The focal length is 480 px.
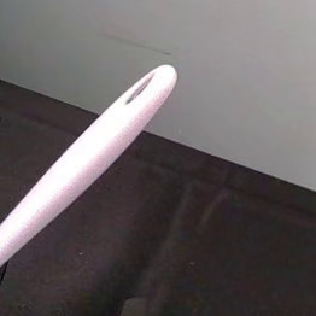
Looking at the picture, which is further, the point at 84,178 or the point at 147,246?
the point at 147,246

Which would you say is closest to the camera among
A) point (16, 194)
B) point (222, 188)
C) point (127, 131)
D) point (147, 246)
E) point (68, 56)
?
point (127, 131)

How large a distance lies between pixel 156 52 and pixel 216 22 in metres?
0.112

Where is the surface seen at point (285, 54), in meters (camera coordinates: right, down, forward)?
(0.181, -0.147, 0.657)

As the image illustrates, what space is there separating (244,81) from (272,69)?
1.86 inches

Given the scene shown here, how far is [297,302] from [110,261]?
0.122 m

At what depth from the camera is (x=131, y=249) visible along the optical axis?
32.2 centimetres

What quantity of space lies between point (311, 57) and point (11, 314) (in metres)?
0.522

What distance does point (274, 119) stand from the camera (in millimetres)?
714

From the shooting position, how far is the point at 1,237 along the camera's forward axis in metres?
0.149

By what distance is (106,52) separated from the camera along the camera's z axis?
77.6 centimetres

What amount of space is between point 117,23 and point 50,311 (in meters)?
0.546

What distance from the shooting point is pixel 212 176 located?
38.7 centimetres

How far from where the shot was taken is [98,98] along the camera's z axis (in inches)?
32.64

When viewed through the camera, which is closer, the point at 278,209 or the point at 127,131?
the point at 127,131

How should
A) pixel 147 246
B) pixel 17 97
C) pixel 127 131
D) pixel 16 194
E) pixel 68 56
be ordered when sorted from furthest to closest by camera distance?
pixel 68 56 > pixel 17 97 > pixel 16 194 > pixel 147 246 > pixel 127 131

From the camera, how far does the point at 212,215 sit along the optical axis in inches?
13.86

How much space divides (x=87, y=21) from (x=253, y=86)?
0.935 ft

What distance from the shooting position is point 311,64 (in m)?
0.649

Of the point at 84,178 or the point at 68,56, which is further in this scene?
the point at 68,56

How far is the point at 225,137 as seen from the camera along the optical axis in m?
0.765

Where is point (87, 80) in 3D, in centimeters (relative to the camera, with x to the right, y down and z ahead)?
(-11.8, -13.3, 81.8)

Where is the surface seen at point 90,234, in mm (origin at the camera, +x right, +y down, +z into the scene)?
(-44, 51, 328)
